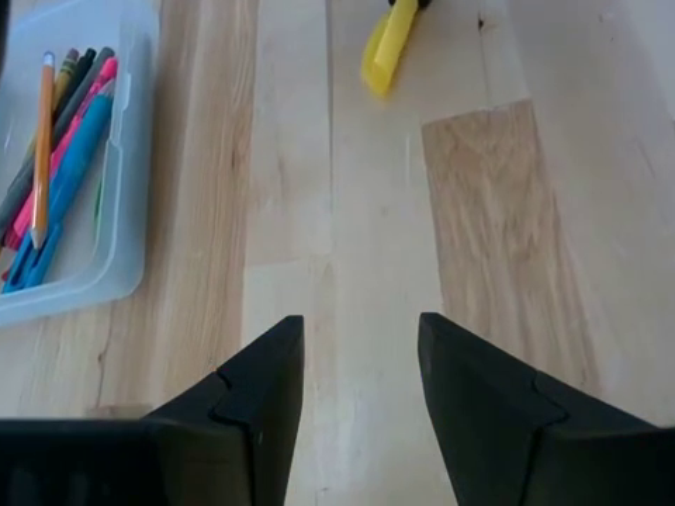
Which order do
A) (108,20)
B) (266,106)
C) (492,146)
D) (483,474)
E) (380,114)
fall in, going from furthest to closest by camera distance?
(108,20) → (266,106) → (380,114) → (492,146) → (483,474)

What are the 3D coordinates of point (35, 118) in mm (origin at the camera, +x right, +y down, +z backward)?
(-209, -93, -306)

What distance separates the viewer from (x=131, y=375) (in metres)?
0.210

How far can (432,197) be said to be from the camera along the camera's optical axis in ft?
0.633

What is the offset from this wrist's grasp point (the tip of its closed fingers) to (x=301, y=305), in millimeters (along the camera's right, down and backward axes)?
(-22, 2, -85)

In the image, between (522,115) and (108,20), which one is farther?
(108,20)

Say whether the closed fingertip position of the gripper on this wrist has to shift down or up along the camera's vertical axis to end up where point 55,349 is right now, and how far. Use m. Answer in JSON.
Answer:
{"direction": "down", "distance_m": 0.031}

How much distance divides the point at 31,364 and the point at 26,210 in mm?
89

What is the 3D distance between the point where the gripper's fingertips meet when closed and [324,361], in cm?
7.7

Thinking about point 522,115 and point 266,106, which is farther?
point 266,106

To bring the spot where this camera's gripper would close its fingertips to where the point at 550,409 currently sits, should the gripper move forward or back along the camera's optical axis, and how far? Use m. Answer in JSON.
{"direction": "back", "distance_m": 0.047}

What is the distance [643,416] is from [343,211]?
0.430 ft

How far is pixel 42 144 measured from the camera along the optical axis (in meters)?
0.272

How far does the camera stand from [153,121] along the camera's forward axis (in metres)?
0.273

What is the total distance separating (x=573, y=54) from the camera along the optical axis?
0.196m

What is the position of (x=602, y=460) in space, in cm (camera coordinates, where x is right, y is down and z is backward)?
(2.7, 2.1, -4.7)

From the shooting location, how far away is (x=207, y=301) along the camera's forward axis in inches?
8.32

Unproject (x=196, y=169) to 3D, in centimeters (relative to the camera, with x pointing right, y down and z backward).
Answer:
(-7.7, -4.6, -24.6)

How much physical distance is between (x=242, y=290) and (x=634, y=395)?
0.153 meters

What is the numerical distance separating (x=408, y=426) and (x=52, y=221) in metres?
0.222

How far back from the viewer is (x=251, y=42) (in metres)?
0.270

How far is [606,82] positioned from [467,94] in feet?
0.178

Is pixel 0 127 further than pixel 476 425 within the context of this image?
Yes

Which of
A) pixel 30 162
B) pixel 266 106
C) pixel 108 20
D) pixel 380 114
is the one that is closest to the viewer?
pixel 380 114

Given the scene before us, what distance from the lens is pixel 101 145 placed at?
27.6 centimetres

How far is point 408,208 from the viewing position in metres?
0.195

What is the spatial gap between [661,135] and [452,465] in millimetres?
155
